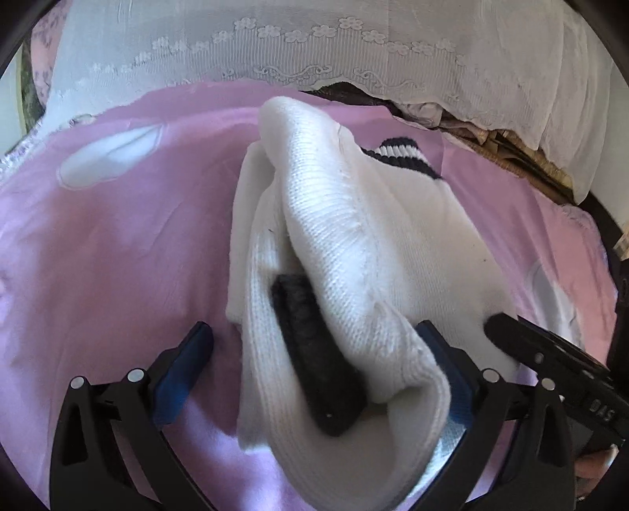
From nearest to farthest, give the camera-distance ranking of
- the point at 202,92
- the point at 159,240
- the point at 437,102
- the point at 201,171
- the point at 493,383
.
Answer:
the point at 493,383 → the point at 159,240 → the point at 201,171 → the point at 202,92 → the point at 437,102

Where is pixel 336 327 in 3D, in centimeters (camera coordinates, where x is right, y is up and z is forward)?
(0.8, -2.3, 7.9)

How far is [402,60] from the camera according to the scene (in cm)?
37.5

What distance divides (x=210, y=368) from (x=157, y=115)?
38.0cm

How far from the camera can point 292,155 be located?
3.98 inches

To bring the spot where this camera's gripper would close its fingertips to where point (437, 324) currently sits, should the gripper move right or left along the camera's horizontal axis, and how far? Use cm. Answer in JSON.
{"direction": "right", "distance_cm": 6.3}

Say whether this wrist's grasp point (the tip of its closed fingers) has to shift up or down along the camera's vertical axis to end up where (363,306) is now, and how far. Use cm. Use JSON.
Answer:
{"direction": "up", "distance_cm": 1.8}

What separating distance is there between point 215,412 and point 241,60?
2.012 ft

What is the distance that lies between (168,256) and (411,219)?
0.486ft

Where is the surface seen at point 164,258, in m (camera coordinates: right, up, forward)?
(-0.088, 0.000, 0.125)

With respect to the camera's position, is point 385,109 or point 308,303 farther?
point 385,109

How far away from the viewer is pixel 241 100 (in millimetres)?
301

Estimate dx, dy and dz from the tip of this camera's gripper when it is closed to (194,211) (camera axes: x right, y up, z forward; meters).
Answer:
(-0.082, 0.068, 0.022)

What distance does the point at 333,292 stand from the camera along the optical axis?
3.24 inches

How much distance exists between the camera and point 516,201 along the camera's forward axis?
30.7 cm

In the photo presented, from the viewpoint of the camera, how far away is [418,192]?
157 millimetres

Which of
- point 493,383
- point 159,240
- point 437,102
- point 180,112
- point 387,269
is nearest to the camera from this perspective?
point 493,383

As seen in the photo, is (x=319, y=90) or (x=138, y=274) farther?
(x=319, y=90)

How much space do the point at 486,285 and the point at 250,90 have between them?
43.1cm

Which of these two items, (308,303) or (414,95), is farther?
(414,95)

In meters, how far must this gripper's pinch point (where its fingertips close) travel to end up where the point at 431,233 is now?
0.089

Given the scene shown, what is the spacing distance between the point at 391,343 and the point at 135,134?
333mm

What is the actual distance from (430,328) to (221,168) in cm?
19.3

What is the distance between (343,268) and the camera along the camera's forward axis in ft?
0.288

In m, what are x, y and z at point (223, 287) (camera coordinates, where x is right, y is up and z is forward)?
(-0.046, -0.015, 0.119)

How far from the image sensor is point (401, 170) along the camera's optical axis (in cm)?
17.1

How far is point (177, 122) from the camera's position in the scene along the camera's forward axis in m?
0.220
